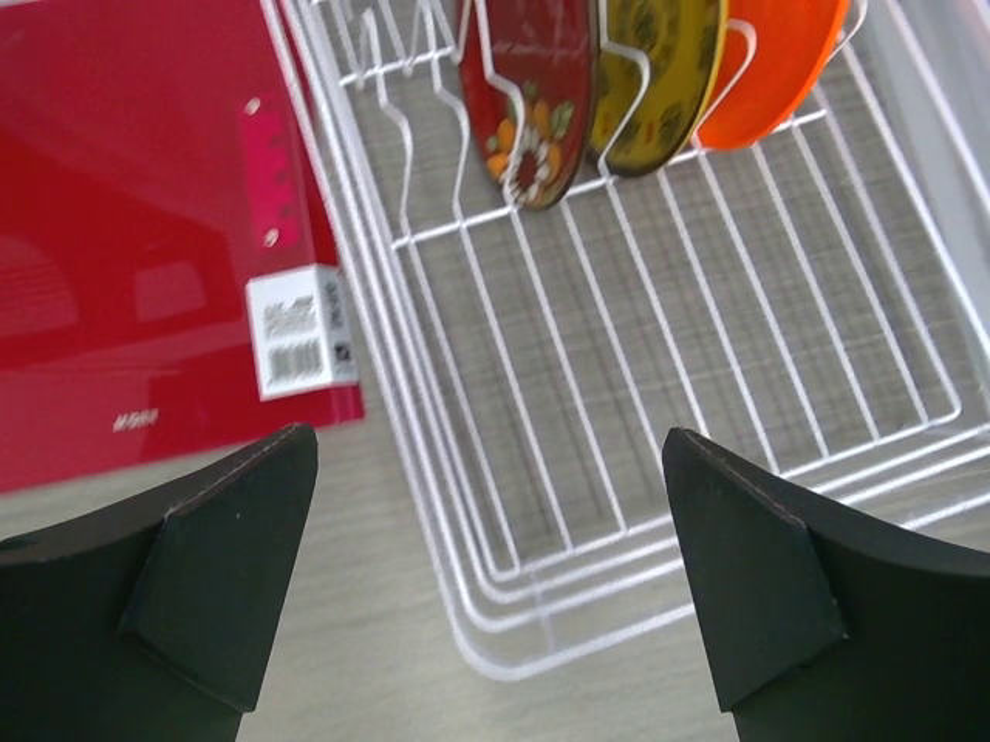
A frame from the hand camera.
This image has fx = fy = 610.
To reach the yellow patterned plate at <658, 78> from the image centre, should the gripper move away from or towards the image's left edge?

away from

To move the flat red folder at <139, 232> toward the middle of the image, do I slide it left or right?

right

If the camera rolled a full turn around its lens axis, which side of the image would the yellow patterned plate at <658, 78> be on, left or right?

right

